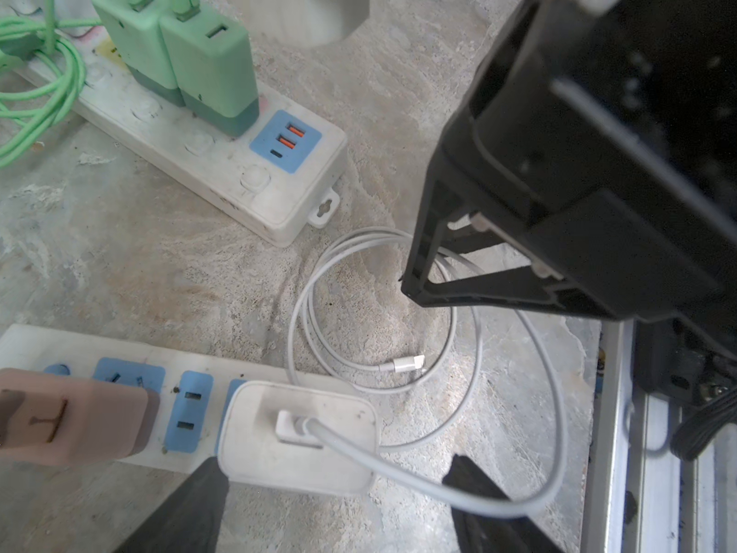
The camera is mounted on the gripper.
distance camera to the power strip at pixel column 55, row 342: 0.156 meters
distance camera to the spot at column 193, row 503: 0.066 meters
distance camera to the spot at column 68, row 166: 0.193 meters
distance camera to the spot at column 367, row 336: 0.188 meters
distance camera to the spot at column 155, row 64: 0.166 meters
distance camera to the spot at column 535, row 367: 0.199 meters
